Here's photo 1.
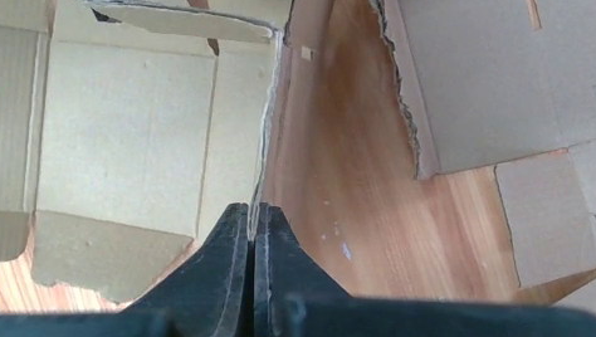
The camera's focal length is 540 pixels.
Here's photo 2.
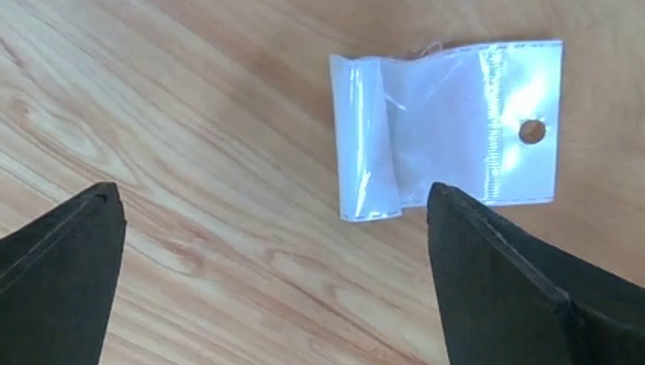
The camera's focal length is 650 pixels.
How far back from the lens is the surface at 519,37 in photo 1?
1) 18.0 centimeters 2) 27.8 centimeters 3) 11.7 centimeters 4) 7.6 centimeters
2)
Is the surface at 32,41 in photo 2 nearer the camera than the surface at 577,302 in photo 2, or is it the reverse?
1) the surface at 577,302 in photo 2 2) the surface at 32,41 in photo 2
1)
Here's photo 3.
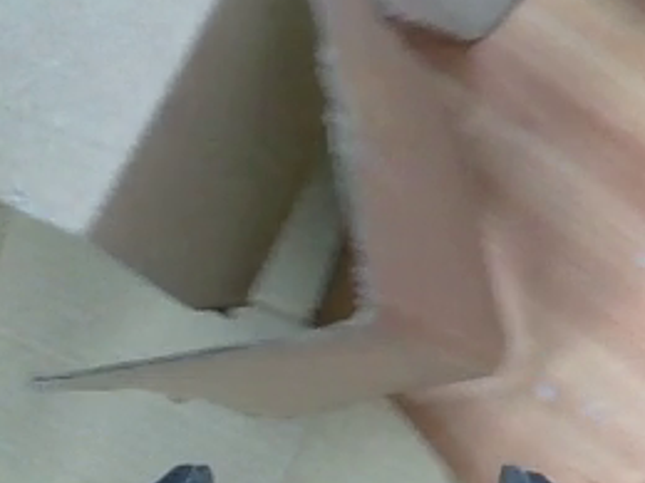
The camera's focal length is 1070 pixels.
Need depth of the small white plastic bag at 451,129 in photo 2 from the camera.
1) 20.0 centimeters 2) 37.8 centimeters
1)
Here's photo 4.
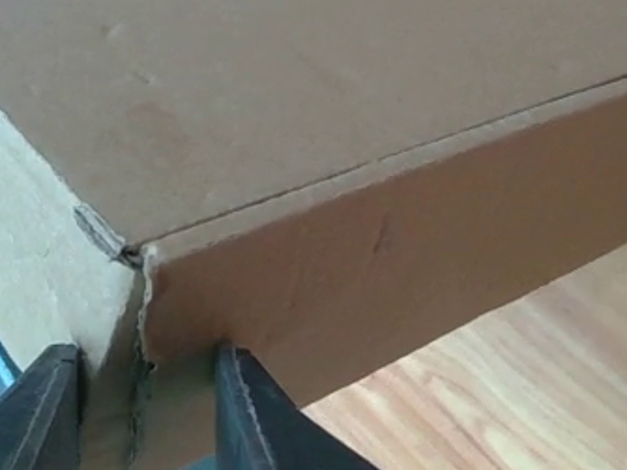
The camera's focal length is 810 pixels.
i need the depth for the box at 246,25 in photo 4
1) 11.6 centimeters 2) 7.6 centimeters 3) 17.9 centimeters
3)
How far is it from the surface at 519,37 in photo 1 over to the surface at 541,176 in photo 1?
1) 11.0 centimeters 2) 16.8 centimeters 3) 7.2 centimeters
3)
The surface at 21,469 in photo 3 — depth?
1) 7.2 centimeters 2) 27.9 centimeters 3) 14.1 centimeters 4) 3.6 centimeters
2)
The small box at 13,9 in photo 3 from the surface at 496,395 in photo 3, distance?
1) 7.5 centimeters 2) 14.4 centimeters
2)
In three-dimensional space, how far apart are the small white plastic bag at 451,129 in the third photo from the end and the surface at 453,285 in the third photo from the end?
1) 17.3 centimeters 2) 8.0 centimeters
2)
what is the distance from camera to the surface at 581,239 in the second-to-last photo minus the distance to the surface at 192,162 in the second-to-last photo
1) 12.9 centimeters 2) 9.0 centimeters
2)
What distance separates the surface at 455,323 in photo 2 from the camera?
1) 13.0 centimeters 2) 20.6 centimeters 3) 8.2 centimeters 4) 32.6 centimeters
1)
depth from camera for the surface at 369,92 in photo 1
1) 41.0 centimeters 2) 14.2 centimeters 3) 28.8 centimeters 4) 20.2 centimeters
3)
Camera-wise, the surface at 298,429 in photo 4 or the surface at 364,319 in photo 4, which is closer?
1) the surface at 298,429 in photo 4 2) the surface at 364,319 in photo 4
1)
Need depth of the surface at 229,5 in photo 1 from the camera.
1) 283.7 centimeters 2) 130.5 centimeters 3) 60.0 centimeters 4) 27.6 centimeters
4)
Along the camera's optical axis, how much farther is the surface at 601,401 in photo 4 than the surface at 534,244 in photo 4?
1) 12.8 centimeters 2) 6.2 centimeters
2)
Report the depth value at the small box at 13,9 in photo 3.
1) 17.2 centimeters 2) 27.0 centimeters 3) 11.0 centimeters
1)
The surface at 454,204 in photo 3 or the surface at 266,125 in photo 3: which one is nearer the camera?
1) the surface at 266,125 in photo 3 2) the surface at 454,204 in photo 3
1)
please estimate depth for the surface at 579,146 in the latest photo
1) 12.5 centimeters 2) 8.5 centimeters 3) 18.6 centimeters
3)
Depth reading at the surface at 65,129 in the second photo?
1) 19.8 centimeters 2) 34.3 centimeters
1)
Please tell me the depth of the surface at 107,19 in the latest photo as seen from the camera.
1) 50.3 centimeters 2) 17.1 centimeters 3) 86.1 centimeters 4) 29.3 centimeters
2)
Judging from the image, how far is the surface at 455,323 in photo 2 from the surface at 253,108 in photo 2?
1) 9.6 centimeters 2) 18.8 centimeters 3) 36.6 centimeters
1)
